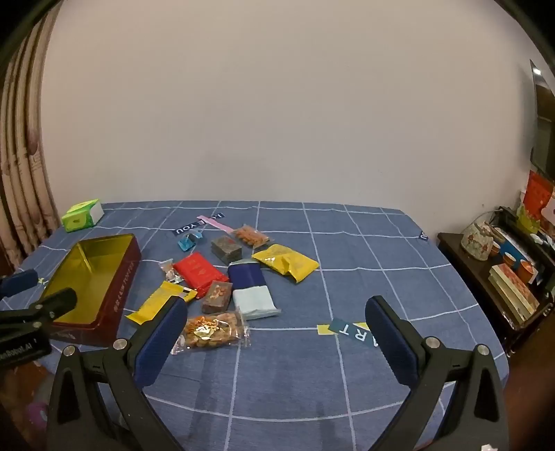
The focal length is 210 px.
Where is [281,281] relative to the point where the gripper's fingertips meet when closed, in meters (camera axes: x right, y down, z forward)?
(0.007, 0.038, 0.215)

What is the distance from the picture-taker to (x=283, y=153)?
555 mm

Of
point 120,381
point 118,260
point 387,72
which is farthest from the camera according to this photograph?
point 387,72

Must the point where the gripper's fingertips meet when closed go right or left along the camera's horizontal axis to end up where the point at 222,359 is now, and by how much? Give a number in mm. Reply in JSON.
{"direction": "left", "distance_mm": 66}

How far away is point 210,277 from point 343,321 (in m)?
0.213

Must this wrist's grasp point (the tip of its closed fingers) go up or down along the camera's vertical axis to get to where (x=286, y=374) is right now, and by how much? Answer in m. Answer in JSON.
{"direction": "down", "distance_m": 0.122}

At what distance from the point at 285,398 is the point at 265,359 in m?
0.056

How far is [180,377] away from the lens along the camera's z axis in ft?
0.626

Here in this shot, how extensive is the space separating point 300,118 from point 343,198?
26.4 cm

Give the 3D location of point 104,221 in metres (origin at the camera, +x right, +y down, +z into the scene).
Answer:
(-0.534, -0.047, 0.504)

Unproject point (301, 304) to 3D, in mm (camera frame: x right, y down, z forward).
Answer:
(37, 100, 302)

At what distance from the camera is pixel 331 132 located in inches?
20.46

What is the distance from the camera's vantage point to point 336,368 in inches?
8.36

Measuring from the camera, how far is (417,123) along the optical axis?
18.75 inches

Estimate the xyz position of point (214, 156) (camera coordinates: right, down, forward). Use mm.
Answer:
(-178, -227, 559)

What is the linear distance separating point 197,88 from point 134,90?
0.755 ft

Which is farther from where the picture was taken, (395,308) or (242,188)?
(242,188)

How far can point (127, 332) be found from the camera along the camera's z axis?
0.229 meters

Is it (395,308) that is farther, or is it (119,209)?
(119,209)

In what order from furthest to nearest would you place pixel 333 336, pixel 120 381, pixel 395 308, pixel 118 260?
pixel 118 260
pixel 395 308
pixel 333 336
pixel 120 381

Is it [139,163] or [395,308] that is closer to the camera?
[395,308]

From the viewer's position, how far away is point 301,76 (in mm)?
444

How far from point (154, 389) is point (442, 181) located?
0.889 metres

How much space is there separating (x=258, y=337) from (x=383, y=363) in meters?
0.167

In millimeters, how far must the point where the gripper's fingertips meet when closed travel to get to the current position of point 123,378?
100

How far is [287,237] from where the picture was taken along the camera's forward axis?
458 mm

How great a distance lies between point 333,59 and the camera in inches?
16.23
